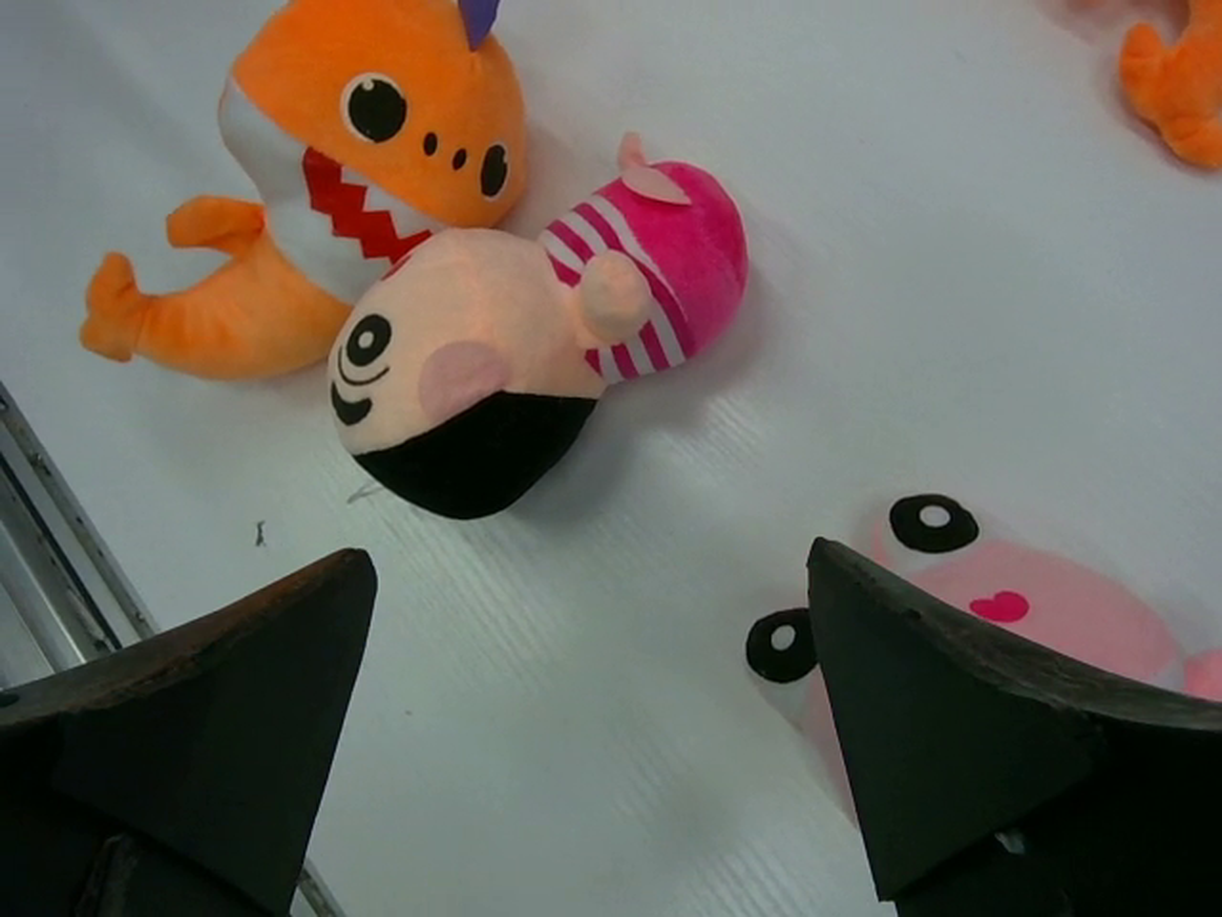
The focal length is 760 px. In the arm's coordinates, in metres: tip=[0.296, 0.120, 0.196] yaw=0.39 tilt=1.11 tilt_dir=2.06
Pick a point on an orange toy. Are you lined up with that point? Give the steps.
Orange toy: at (375, 113)
Going straight down, the gripper lands at: (688, 598)
Error right in the picture ≈ -0.096 m
Error up in the picture ≈ 0.170 m
Picture right, in the arm's axes = (cos(yaw), sin(yaw)) = (cos(0.39), sin(0.39)) = (0.925, 0.380)
Picture up, in the arm's axes = (-sin(yaw), cos(yaw)) = (-0.380, 0.925)
Move = error right × picture right + error up × picture up = -0.096 × (0.925, 0.380) + 0.170 × (-0.380, 0.925) = (-0.153, 0.121) m
Goal = tip + move = (0.296, 0.120) + (-0.153, 0.121) = (0.143, 0.241) m
Length of the move = √((-0.153)² + 0.121²) = 0.195 m
Lined up (within 0.02 m)? 0.195 ≥ 0.02, so no
